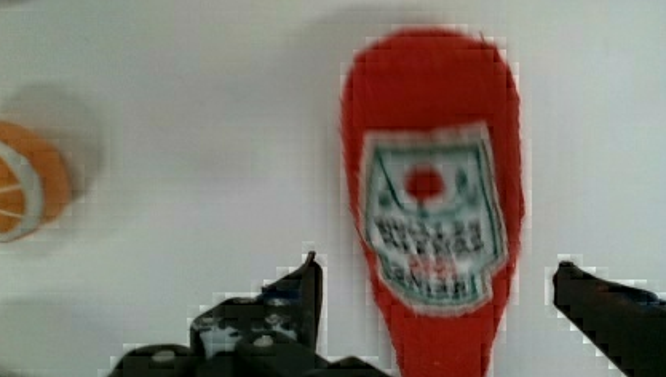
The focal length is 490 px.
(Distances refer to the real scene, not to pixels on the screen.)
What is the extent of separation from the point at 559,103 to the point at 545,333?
10.9 cm

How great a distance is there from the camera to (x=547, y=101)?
8.81 inches

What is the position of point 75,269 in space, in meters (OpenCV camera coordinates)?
(-0.127, 0.040, 0.249)

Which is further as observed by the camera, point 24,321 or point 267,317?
point 24,321

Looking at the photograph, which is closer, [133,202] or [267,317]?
[267,317]

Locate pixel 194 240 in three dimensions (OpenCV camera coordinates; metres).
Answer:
(-0.068, 0.025, 0.245)

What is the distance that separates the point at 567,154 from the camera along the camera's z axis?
22.5cm

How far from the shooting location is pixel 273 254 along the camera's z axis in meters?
0.24

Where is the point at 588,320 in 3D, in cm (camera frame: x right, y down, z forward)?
(7.8, 4.0, 15.0)

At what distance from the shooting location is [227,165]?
241 millimetres

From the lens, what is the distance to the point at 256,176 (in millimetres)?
241

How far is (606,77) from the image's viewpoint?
0.22 metres

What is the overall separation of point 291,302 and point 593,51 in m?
0.18

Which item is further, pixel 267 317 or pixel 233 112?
pixel 233 112

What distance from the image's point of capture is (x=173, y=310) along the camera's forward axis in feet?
0.81

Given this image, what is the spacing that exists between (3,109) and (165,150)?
0.08 metres

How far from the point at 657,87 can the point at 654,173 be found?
1.51 inches

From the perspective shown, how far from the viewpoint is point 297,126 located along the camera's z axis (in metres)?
0.24

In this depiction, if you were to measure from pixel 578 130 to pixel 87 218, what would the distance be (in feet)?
0.78

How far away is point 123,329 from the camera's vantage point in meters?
0.25

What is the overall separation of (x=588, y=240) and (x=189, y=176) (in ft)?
0.63
